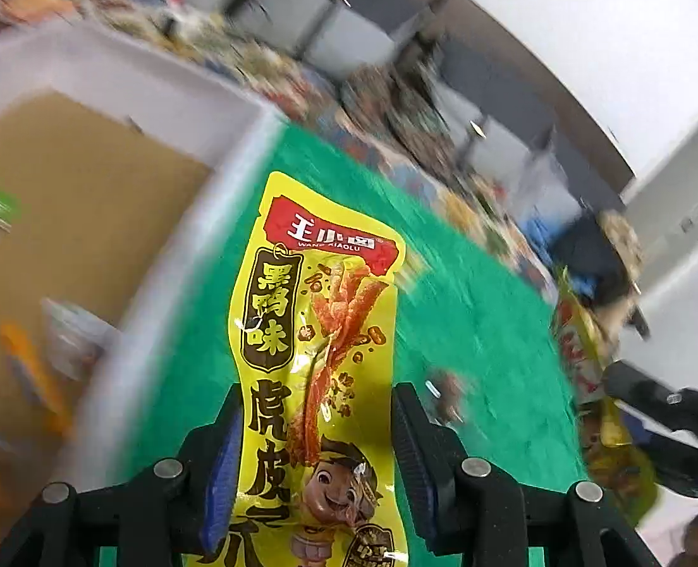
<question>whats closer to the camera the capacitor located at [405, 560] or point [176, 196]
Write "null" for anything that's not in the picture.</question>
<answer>null</answer>
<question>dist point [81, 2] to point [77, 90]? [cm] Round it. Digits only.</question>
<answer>80</answer>
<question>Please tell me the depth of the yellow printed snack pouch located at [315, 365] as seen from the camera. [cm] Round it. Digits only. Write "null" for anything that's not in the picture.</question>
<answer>12</answer>
